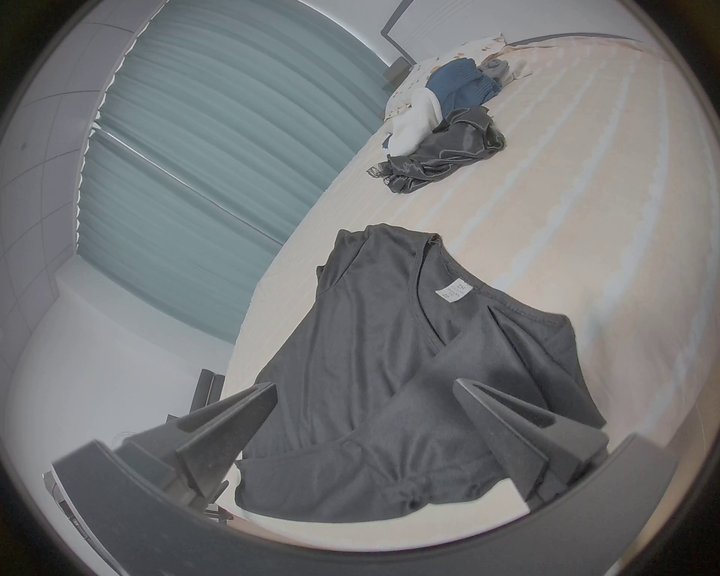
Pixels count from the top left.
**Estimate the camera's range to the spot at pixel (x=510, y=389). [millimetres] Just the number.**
102

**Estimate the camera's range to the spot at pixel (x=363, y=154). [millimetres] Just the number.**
882

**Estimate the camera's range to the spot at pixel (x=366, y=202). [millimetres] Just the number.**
482

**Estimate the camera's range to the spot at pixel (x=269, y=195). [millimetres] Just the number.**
1392

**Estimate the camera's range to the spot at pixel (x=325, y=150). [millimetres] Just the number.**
1287

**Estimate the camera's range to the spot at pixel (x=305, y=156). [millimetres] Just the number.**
1279

